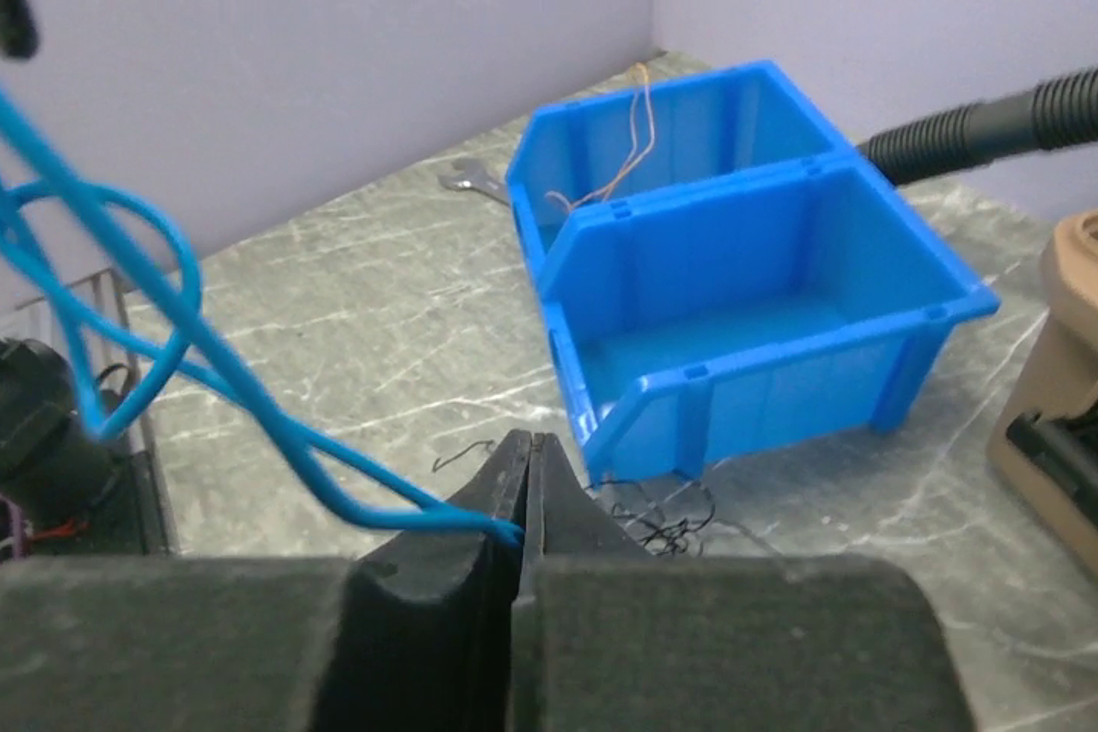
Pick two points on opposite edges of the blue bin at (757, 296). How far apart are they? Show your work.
True span ≈ 24.5 cm
Edges: (545, 319), (919, 219)
Span in pixels = √((919 - 545)² + (319 - 219)²) = 387 px
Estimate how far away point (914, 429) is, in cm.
43.6
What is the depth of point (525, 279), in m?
0.589
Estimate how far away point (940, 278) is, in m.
0.381
